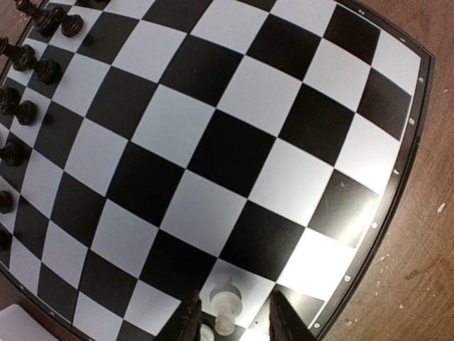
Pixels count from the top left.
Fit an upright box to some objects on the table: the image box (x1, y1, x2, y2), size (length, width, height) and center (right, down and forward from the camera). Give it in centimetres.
white plastic object: [211, 291, 243, 336], [1.5, 1.1, 4.0], [0.0, 6.4, 10.5] cm

